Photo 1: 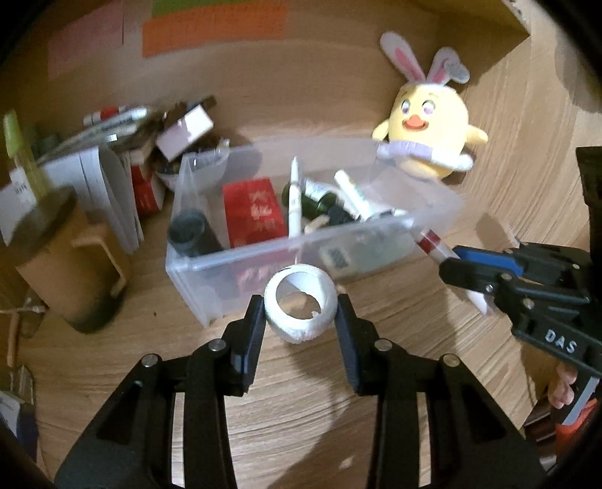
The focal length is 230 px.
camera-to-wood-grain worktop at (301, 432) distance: 12 cm.
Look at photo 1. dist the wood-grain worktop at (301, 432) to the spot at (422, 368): 11 cm.
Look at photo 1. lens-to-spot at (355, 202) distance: 26 cm.
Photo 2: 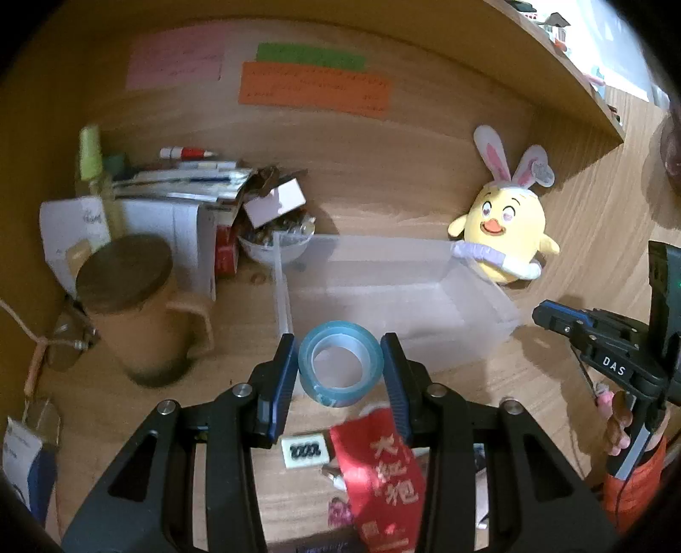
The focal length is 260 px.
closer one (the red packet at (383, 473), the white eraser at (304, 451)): The red packet.
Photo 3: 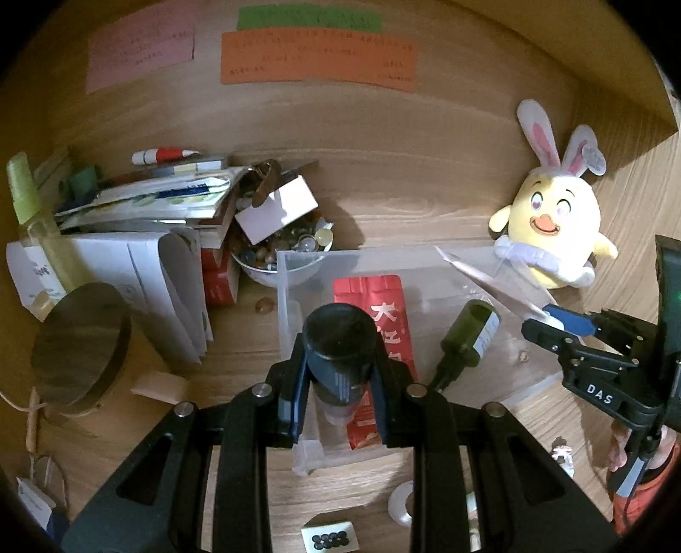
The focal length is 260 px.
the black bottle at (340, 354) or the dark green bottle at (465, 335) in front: The black bottle.
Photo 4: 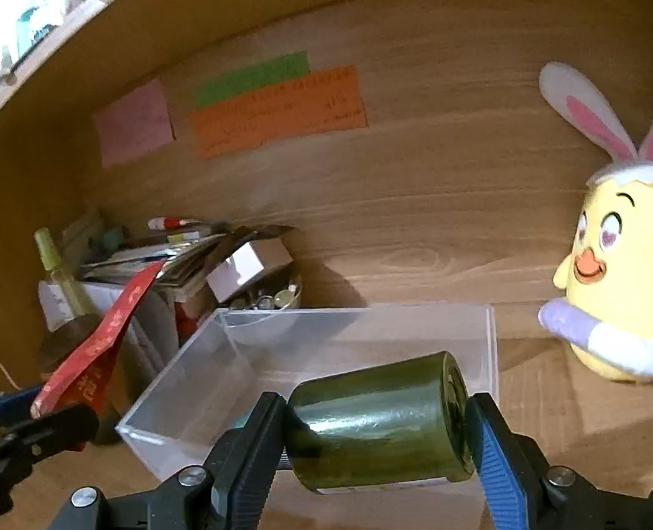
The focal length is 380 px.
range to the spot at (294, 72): 36 cm.
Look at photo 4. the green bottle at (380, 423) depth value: 10 cm.
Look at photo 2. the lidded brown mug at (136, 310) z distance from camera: 13 cm.
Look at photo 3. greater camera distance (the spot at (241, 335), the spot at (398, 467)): The spot at (241, 335).
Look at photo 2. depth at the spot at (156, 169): 28 cm.
